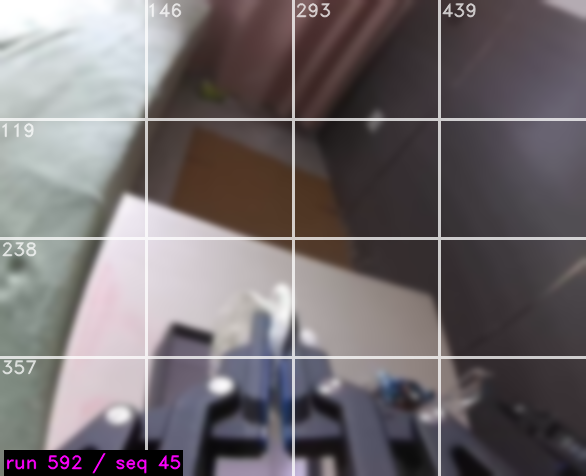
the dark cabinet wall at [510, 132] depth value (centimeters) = 73.3
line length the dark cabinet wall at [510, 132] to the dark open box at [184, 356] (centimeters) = 93.9
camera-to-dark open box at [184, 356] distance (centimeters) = 19.5
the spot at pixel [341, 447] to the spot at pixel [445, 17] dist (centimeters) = 150.6
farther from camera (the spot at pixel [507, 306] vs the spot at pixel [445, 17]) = spot at pixel [445, 17]
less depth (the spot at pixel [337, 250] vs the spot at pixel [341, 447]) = spot at pixel [341, 447]
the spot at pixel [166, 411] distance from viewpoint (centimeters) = 7.0
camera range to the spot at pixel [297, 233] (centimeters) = 114.1
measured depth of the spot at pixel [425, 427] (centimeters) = 6.3
